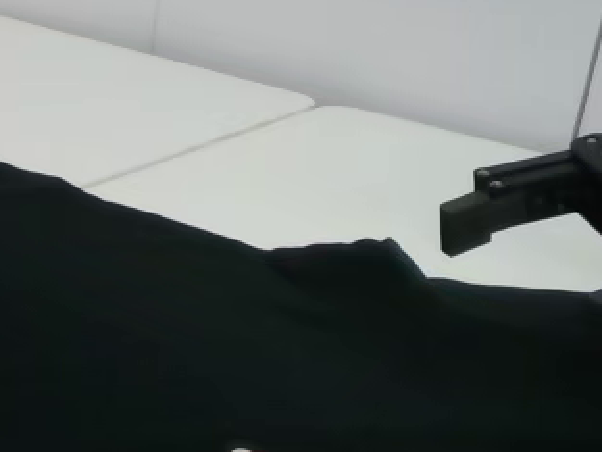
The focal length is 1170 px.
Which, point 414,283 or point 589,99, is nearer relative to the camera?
point 414,283

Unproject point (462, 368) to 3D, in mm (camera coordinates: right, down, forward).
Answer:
(68, 60, 505)

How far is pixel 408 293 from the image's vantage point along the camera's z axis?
0.562 m

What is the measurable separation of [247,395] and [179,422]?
3.6 centimetres

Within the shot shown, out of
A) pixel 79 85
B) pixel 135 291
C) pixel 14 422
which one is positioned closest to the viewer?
pixel 14 422

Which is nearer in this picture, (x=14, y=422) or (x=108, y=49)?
(x=14, y=422)

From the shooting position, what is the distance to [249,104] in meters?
0.914

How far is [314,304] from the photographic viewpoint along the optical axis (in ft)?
1.790

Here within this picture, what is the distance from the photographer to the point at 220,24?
99.6 cm

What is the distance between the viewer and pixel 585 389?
497 millimetres

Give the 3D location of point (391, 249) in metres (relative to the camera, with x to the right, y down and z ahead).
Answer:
(0.045, 0.011, 0.590)

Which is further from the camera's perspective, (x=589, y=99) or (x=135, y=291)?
(x=589, y=99)

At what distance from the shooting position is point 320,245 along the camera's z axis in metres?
0.609

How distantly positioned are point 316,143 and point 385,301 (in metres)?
0.298

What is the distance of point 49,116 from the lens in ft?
2.593

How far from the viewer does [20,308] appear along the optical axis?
49.8cm

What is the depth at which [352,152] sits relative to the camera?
0.830 metres

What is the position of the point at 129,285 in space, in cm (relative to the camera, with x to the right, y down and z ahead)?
(-7.9, 2.8, 53.8)

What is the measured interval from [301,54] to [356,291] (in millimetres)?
451

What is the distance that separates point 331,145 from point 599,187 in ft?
1.181

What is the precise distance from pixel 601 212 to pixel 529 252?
0.621 feet

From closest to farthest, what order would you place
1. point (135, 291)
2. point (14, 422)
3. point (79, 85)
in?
1. point (14, 422)
2. point (135, 291)
3. point (79, 85)

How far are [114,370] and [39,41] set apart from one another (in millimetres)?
597
